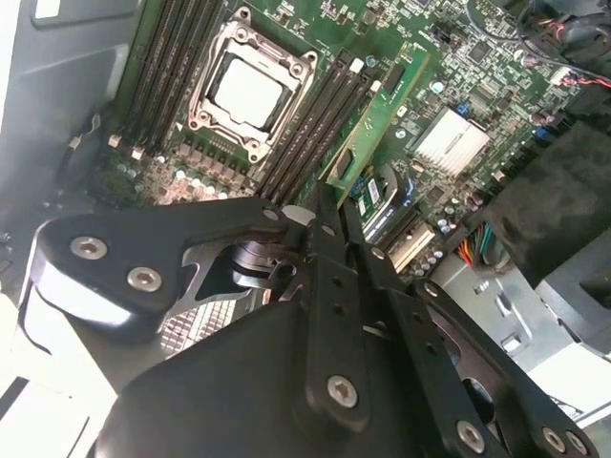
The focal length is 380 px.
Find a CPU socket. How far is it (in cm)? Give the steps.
Location: (251, 90)
Edges: (217, 133), (275, 44)
Size in the image = sqrt((275 - 217)^2 + (133 - 44)^2) = 106 px
True size ≈ 8.3 cm
Distance from the camera = focal length * true size / size in the image = 380 * 8.3 / 106 = 29.8 cm
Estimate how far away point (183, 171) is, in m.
0.331
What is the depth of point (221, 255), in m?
0.112
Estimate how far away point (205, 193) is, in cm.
34.8
